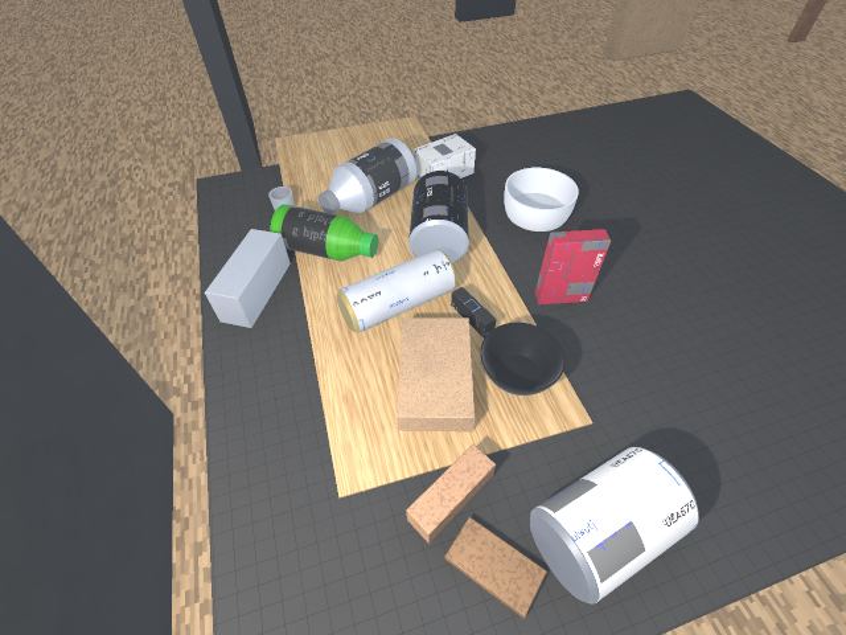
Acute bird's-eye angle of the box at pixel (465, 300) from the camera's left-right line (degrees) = 55
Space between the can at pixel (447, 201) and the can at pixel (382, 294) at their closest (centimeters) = 0.9
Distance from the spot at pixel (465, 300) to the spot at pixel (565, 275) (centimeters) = 11.5
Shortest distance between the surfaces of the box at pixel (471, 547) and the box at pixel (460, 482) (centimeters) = 1.0
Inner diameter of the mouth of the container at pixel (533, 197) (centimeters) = 9.5
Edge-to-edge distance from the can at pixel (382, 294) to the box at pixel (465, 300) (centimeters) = 0.7
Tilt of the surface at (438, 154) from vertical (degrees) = 89
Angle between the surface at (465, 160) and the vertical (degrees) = 1
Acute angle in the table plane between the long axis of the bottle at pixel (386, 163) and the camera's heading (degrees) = 44
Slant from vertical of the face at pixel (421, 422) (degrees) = 2
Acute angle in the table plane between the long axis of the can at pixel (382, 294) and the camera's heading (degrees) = 60
